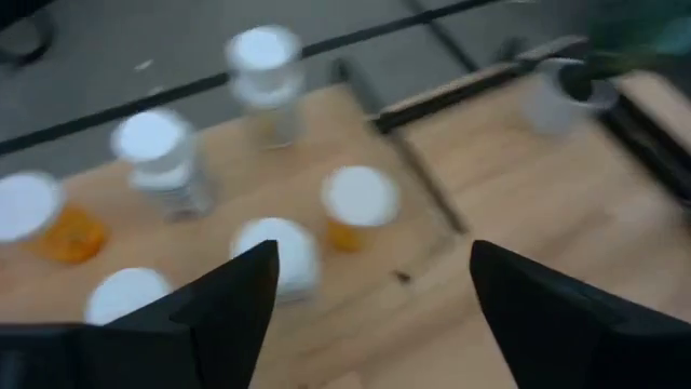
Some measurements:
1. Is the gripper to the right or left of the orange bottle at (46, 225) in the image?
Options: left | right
right
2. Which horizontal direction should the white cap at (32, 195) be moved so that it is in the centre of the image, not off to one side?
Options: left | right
right
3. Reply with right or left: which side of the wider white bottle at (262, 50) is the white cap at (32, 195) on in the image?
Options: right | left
left
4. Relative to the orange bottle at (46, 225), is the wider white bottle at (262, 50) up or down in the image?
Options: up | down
up
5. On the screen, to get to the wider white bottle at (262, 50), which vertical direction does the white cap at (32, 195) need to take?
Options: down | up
up
